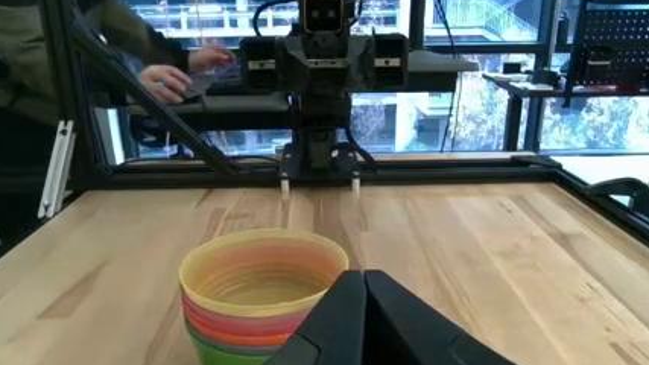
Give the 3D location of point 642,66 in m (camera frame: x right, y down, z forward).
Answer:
(1.452, -0.530, 2.265)

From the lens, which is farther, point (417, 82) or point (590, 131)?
point (590, 131)

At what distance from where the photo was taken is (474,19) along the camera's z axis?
3547mm

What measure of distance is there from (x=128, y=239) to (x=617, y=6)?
7.747 ft

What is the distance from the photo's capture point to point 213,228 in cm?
61.1

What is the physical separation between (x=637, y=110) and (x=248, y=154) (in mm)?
3577

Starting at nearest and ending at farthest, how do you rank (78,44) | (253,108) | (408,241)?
(408,241) → (78,44) → (253,108)

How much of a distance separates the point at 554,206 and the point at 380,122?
106.16 inches

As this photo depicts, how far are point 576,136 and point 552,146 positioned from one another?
0.596ft

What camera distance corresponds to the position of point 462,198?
714 millimetres

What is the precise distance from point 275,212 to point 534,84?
2237mm

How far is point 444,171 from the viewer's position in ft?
2.617

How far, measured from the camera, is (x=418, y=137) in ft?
11.016

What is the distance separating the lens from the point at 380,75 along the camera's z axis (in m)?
0.572

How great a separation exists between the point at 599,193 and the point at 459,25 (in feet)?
10.361

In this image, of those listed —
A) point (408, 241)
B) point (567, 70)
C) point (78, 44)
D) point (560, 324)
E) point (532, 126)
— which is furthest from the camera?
point (532, 126)

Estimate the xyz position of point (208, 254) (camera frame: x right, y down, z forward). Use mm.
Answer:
(-83, 52, 352)

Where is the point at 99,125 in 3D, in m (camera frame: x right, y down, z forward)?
(-0.349, -0.088, 0.763)

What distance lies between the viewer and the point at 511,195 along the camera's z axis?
2.358 feet

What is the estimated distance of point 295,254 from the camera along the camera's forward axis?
375mm

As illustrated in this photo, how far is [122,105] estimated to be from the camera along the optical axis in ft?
2.521

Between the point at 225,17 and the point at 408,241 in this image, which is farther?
the point at 225,17

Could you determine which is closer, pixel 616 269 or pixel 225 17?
pixel 616 269
